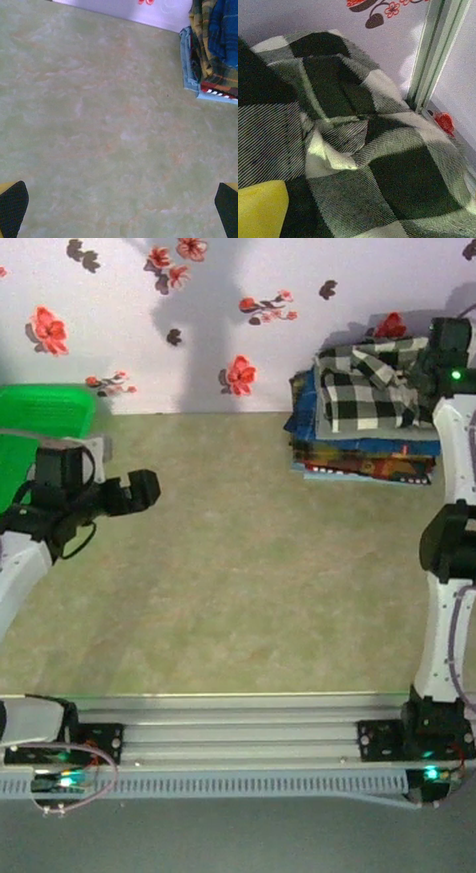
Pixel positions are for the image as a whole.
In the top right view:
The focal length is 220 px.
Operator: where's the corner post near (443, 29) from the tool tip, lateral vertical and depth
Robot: Move 8.5 cm right, 3.9 cm up and 23.4 cm forward.
